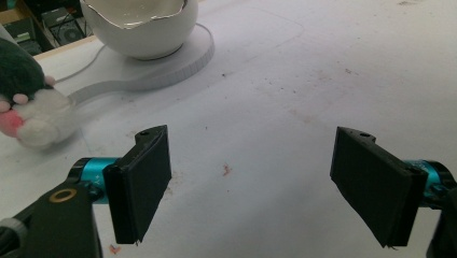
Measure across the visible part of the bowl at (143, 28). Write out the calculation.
Actual span ≈ 11.0 cm
Edge pixels: (93, 30), (191, 30)
Apparent span = 191 - 93 = 98 px
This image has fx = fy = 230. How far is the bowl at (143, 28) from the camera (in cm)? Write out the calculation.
Distance = focal length * actual span / apparent span = 230 * 11.0 / 98 = 25.8 cm
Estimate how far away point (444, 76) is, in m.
0.25
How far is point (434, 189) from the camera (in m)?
0.07
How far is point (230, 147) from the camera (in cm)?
21.4
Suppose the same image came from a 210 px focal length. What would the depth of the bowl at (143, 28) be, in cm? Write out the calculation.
Distance = focal length * actual span / apparent span = 210 * 11.0 / 98 = 23.6 cm
